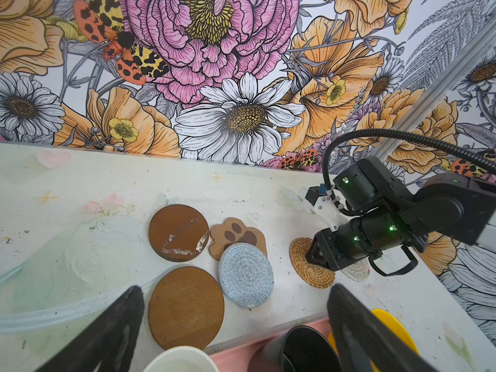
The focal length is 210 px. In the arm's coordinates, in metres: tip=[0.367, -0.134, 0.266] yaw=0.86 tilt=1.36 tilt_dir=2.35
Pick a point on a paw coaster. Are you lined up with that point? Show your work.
Paw coaster: pixel (230, 235)
Going straight down, the gripper lands: below the picture
Error right in the picture ~ 0.078 m
Error up in the picture ~ 0.221 m
Picture right, in the arm's axes = (cos(yaw), sin(yaw)) = (cos(0.86), sin(0.86)) = (0.652, 0.758)
Picture up, in the arm's axes = (-sin(yaw), cos(yaw)) = (-0.758, 0.652)
Move = error right * picture right + error up * picture up = 0.078 * (0.652, 0.758) + 0.221 * (-0.758, 0.652) = (-0.117, 0.203) m
Target = tip + move = (0.367, -0.134) + (-0.117, 0.203) = (0.250, 0.069) m
Length of the move = sqrt((-0.117)**2 + 0.203**2) = 0.234 m
Lined up (within 0.02 m)? 0.234 >= 0.02, so no
